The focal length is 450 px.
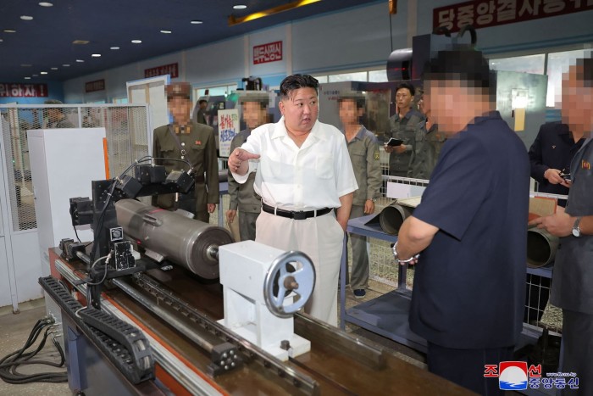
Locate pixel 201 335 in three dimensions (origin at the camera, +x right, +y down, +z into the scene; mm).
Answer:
(-271, 390, 1289)

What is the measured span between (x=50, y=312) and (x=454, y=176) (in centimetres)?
242

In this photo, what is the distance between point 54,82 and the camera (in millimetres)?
18703

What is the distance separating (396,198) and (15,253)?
2917 millimetres

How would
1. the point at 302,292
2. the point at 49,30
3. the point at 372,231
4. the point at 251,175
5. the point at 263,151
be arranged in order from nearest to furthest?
1. the point at 302,292
2. the point at 263,151
3. the point at 372,231
4. the point at 251,175
5. the point at 49,30

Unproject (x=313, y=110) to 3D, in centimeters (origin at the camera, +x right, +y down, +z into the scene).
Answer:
(7, -39, 201)

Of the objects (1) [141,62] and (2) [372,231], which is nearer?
(2) [372,231]

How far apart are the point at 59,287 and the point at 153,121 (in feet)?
8.80

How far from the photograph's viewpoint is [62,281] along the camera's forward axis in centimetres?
215

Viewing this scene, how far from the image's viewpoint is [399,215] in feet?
8.45

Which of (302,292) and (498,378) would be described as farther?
(498,378)

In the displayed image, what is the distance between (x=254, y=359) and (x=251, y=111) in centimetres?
246

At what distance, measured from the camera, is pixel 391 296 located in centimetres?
324

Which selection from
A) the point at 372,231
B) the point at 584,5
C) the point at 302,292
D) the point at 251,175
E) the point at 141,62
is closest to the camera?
the point at 302,292

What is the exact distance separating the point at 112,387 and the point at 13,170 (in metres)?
2.56

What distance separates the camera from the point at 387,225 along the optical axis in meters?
2.58

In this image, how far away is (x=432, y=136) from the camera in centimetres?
398

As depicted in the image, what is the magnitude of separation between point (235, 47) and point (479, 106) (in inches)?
332

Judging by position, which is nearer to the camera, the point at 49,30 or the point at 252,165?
the point at 252,165

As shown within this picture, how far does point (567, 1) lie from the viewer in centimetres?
440

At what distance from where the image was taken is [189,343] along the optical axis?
4.28ft

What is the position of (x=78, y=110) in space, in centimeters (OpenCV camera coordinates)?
(-176, -70, 365)

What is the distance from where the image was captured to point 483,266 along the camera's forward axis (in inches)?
50.9
